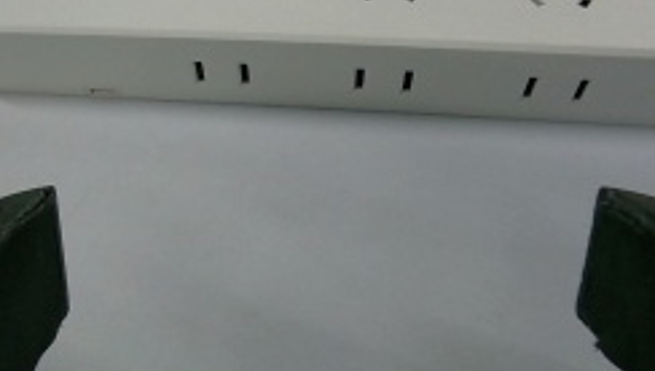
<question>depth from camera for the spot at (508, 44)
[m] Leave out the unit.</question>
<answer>0.147</answer>
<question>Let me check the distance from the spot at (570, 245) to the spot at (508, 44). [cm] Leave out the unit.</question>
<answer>5.0</answer>
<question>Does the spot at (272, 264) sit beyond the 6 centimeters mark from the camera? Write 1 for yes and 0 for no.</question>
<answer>1</answer>
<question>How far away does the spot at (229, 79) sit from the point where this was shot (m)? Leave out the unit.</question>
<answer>0.160</answer>
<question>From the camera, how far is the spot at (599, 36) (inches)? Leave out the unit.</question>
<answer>5.9</answer>
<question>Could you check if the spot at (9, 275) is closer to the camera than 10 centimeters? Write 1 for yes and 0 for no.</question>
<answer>1</answer>
